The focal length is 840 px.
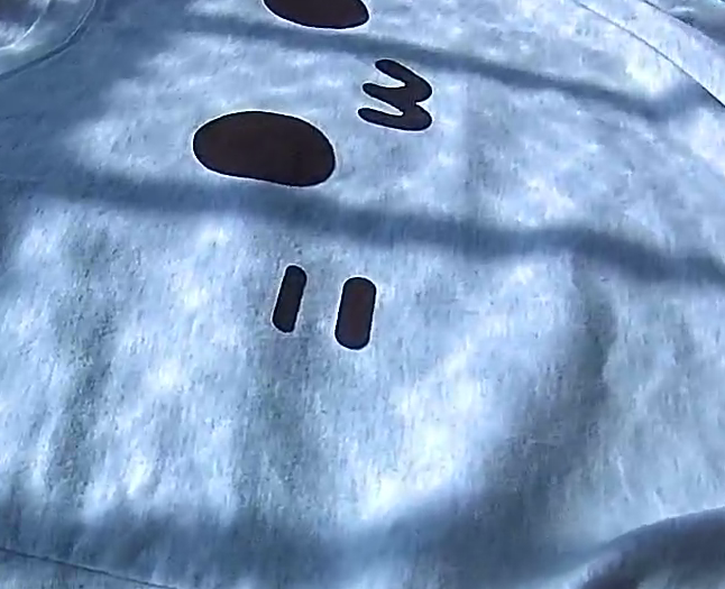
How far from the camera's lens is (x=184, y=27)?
0.340 m

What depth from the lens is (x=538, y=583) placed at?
197 mm

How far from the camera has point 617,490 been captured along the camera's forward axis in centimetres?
22.7

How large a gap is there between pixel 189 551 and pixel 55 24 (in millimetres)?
239

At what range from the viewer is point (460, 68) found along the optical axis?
36.4cm

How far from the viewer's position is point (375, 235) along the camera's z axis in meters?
0.272

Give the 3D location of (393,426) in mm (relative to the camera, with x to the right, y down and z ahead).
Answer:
(8, 35, 222)

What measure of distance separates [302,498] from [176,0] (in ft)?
0.817

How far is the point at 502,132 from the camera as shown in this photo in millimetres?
336

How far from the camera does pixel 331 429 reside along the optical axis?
0.714ft

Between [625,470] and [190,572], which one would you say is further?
[625,470]

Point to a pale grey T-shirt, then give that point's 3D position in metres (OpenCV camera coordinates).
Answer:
[122,412], at (-0.061, 0.029, 0.208)

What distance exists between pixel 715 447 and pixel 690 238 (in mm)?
99

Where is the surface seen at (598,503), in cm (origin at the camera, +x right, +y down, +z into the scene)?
(6.6, 5.7, 22.2)

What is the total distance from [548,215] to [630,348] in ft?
0.198

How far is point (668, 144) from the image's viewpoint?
36.9 centimetres

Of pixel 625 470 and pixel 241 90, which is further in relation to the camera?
pixel 241 90

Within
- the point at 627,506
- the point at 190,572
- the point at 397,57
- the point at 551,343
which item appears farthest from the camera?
the point at 397,57
